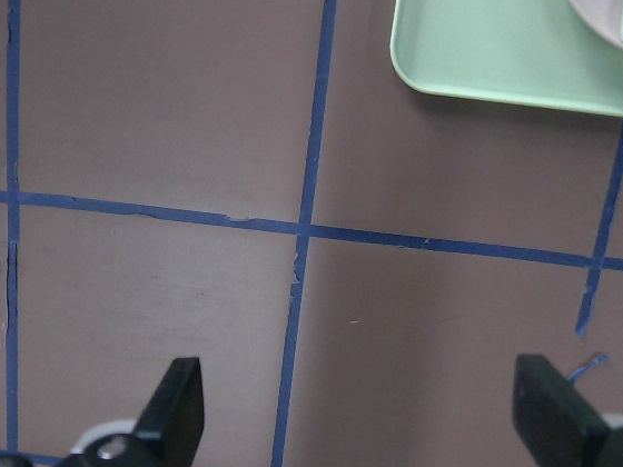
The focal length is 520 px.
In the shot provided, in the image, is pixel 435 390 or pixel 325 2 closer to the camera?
pixel 325 2

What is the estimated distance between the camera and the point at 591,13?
383 mm

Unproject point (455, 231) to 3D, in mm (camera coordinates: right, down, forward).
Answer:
(116, -1, 417)

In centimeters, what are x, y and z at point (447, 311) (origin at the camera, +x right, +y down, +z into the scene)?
(11.3, 6.5, 42.8)

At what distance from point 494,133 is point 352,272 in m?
0.156

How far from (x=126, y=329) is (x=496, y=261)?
0.313 m

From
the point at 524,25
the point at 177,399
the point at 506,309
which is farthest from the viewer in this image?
the point at 506,309

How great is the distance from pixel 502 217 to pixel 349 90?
157mm

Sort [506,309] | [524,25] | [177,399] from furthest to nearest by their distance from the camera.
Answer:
[506,309] > [524,25] > [177,399]

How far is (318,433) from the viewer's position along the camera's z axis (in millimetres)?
450

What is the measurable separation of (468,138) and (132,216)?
0.900ft

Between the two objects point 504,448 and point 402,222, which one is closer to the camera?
point 402,222

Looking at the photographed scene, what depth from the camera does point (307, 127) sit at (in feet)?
1.338

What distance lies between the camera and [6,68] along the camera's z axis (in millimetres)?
410

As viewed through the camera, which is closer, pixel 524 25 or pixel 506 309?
pixel 524 25

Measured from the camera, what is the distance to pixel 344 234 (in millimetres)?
421

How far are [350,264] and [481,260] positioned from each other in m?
0.106

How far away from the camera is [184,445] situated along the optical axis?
0.125 m

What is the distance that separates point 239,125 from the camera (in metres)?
0.410

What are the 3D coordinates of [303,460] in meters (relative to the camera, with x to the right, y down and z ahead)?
(-0.007, 0.201, 0.456)

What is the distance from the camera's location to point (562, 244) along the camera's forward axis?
41.5 centimetres

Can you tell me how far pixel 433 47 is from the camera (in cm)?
39.3

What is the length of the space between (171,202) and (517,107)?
0.923ft
